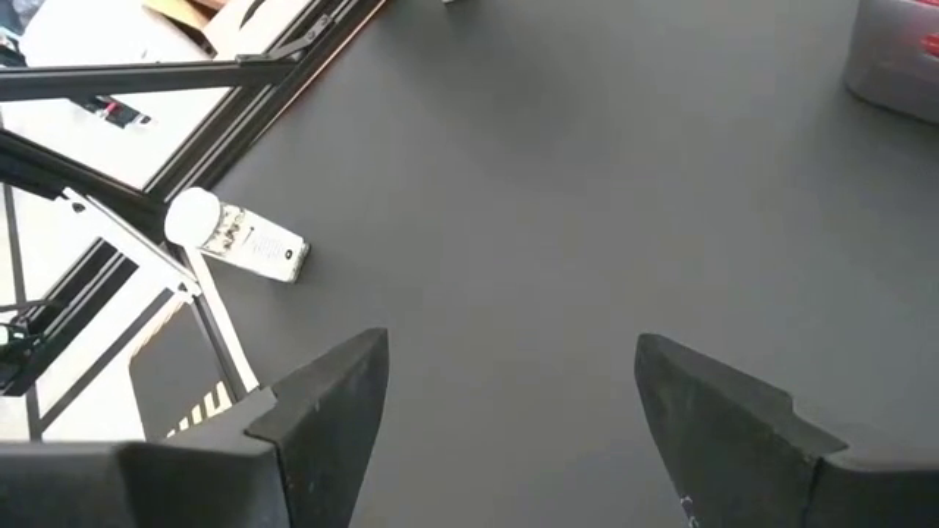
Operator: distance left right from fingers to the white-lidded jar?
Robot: 20.3cm to the left.
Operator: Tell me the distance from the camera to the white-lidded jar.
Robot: About 35.4cm.
